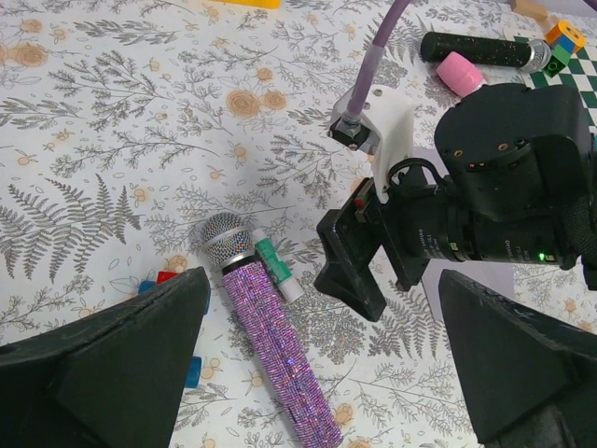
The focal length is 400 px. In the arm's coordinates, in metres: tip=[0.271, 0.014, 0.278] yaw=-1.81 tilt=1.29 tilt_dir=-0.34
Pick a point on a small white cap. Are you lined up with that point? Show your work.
Small white cap: at (292, 289)
Spot straight below the gripper: (235, 351)
Error right in the picture ≈ 0.049 m
Error up in the picture ≈ 0.059 m
Picture right, in the arm's axes = (cos(yaw), sin(yaw)) = (cos(-1.81), sin(-1.81)) = (-0.237, -0.972)
Picture up, in the arm's axes = (-sin(yaw), cos(yaw)) = (0.972, -0.237)
Move = error right × picture right + error up × picture up = 0.049 × (-0.237, -0.972) + 0.059 × (0.972, -0.237) = (0.046, -0.062) m
Goal = tip + move = (0.271, 0.014) + (0.046, -0.062) = (0.317, -0.048) m
Length of the move = √(0.046² + (-0.062)²) = 0.077 m
Lined up (within 0.02 m)? 0.077 ≥ 0.02, so no
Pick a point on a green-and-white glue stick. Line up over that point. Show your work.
Green-and-white glue stick: at (278, 270)
Spot straight below the gripper: (235, 351)
Error right in the picture ≈ 0.034 m
Error up in the picture ≈ 0.078 m
Picture right, in the arm's axes = (cos(yaw), sin(yaw)) = (cos(-1.81), sin(-1.81)) = (-0.237, -0.972)
Picture up, in the arm's axes = (-sin(yaw), cos(yaw)) = (0.972, -0.237)
Move = error right × picture right + error up × picture up = 0.034 × (-0.237, -0.972) + 0.078 × (0.972, -0.237) = (0.068, -0.052) m
Goal = tip + move = (0.271, 0.014) + (0.068, -0.052) = (0.339, -0.038) m
Length of the move = √(0.068² + (-0.052)²) = 0.086 m
Already lined up (within 0.02 m)? 0.086 ≥ 0.02, so no
